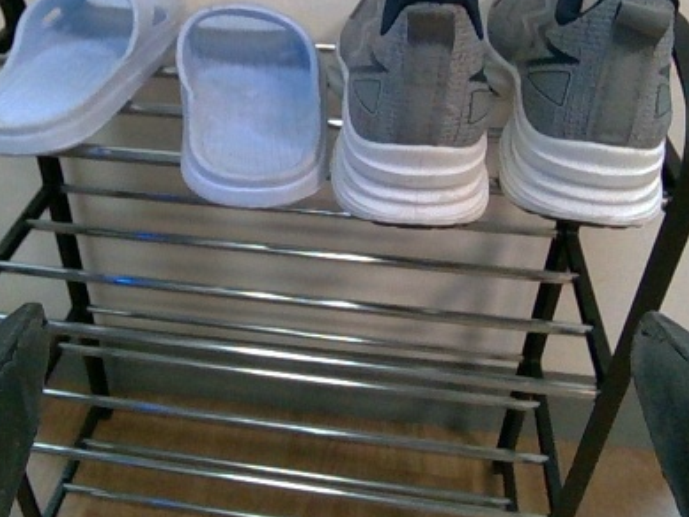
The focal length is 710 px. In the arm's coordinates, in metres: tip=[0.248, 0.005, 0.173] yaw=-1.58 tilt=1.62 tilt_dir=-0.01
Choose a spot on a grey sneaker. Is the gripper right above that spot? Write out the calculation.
Grey sneaker: pixel (580, 38)
Spot straight below the gripper: below the image
Offset right in the image ≈ 0.122 m
Offset up in the image ≈ 0.228 m
Image right, in the arm's axes = (cos(yaw), sin(yaw)) = (cos(-1.58), sin(-1.58)) = (-0.009, -1.000)
Image up, in the arm's axes = (-sin(yaw), cos(yaw)) = (1.000, -0.009)
Move = offset right × image right + offset up × image up = 0.122 × (-0.009, -1.000) + 0.228 × (1.000, -0.009) = (0.227, -0.124) m
Target = tip + move = (0.248, 0.005) + (0.227, -0.124) = (0.475, -0.119) m
Distance to move = √(0.227² + (-0.124)²) = 0.259 m
Lined up (within 0.02 m)? 0.259 ≥ 0.02, so no
